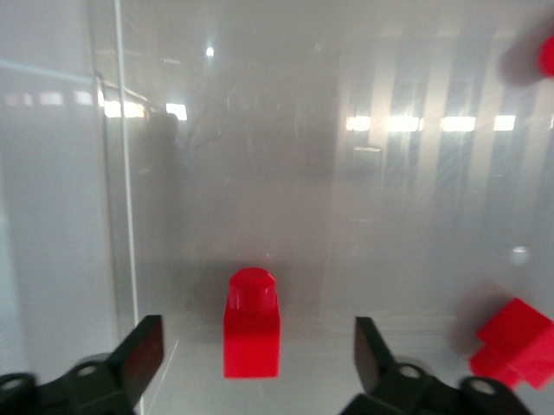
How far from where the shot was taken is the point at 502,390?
3.74 inches

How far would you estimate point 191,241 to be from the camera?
20.4 centimetres

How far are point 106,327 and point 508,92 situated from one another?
0.28m

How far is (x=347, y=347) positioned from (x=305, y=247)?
7.8cm

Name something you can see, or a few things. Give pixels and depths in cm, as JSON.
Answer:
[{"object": "red block", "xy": [252, 323], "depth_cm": 17.8}]

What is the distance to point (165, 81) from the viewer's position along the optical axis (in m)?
0.18

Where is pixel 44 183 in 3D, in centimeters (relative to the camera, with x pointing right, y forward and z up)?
(-13.5, 19.1, 1.6)

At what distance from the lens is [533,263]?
0.22m

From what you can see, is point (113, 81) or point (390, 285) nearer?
point (113, 81)

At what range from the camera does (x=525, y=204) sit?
21.0cm

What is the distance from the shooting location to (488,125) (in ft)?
0.65

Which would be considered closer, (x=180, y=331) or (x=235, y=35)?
(x=235, y=35)

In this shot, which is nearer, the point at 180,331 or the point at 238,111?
the point at 238,111

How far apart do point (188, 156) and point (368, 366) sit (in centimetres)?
14.0

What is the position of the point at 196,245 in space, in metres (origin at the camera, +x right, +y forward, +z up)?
(-0.051, 0.204, -0.021)

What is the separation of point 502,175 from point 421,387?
0.528 ft

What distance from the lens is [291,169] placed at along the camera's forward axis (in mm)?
197

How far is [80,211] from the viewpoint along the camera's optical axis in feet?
0.64
